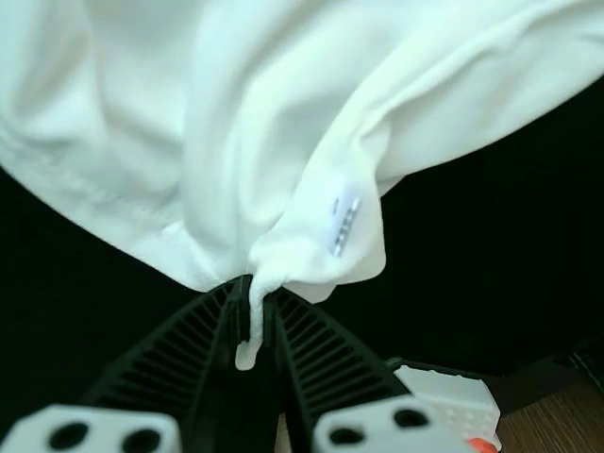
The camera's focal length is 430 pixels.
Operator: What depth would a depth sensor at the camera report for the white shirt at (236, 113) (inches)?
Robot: 5.8 inches.
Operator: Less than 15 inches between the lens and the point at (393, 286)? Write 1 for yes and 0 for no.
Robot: 1
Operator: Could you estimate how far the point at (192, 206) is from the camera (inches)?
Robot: 6.4 inches.
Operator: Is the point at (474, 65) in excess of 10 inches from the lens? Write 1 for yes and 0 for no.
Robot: 0
